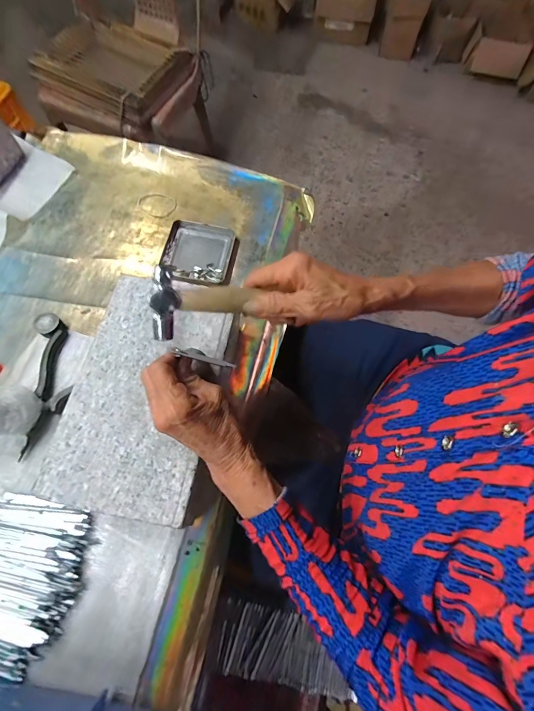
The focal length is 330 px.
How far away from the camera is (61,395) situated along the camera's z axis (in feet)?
1.332

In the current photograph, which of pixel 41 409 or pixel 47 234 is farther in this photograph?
pixel 47 234

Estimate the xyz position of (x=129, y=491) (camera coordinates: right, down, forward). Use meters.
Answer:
(-0.125, 0.124, 0.301)

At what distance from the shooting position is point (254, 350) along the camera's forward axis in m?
0.447

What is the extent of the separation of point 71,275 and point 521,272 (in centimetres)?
54.5

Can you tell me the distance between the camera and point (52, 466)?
12.06 inches

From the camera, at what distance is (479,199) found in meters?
1.311

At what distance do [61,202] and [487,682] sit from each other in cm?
70.2

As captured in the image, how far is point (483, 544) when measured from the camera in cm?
18.4

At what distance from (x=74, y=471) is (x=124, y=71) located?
130.9 centimetres

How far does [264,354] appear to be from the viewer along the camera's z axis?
1.522 feet

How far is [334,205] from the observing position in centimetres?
127.8

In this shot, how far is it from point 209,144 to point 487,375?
1367mm

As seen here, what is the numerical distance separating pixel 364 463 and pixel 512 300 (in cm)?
21.7

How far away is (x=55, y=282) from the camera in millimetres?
466

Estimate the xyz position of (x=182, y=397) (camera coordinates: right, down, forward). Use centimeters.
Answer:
(-6.6, 3.3, 25.9)

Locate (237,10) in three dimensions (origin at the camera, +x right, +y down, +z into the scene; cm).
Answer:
(-17.5, -206.7, 198.0)

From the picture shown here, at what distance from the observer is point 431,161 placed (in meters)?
1.330

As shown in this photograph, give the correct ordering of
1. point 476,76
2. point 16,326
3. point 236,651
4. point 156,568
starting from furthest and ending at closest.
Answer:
point 476,76
point 236,651
point 16,326
point 156,568

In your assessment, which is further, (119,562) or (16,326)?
(16,326)

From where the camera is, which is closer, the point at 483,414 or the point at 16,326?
the point at 483,414

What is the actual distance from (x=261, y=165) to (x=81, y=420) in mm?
1333

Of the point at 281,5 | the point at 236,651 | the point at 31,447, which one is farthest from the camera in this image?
the point at 281,5
